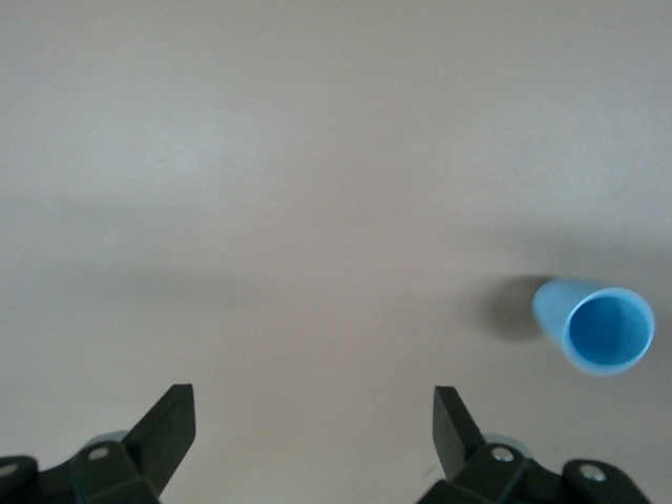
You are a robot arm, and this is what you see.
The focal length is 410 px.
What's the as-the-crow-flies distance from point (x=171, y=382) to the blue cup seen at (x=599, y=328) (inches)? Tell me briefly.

The real-world distance between point (x=171, y=382) and the blue cup seen at (x=599, y=328) is approximately 19.6 in.

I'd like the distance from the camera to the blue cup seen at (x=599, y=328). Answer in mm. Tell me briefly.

The camera sees the blue cup seen at (x=599, y=328) at a depth of 418 mm.

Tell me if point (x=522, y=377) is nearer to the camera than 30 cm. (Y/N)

N.

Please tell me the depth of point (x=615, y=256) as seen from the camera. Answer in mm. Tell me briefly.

From where the picture was taken, point (x=615, y=256) is about 449 mm away.

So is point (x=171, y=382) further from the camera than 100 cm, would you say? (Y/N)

N.

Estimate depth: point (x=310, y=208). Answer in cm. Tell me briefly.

The estimated depth of point (x=310, y=208) from the camera is 46.5 cm.

